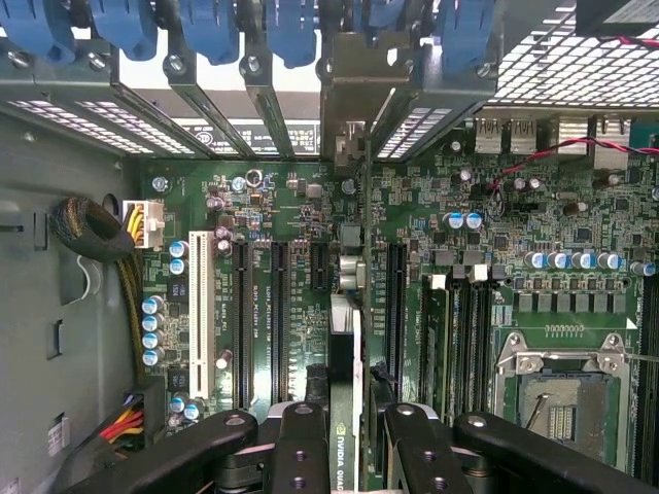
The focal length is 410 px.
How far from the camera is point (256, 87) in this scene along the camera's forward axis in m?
0.112

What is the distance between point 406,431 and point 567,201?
0.182 m

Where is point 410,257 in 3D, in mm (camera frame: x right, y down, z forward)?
(44, 3, 219)

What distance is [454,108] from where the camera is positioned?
0.400 feet

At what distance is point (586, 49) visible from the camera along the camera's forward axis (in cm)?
12.4

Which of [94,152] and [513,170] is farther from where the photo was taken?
[513,170]

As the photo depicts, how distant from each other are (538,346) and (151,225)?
21.3 cm

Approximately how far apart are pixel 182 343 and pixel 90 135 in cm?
11.2

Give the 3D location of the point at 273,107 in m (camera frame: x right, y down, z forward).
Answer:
(-0.018, -0.046, 0.130)

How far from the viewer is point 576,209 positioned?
213 millimetres

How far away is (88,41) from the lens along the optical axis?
0.102m

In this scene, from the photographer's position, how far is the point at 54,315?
0.518 feet

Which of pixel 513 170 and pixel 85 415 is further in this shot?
pixel 513 170

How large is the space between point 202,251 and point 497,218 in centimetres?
15.8

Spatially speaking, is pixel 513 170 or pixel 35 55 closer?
pixel 35 55

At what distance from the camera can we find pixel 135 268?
209mm

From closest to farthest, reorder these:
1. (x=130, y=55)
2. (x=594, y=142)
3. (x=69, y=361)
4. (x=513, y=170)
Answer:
(x=130, y=55) < (x=69, y=361) < (x=594, y=142) < (x=513, y=170)

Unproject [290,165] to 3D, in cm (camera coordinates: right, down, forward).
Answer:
(-2.0, -4.6, 21.6)

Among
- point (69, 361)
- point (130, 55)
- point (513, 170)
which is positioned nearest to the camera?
point (130, 55)

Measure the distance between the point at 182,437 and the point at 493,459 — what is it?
2.77 inches

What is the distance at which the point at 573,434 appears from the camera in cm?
22.4

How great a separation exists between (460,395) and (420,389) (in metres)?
0.023

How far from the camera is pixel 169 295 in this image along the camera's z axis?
0.214 m
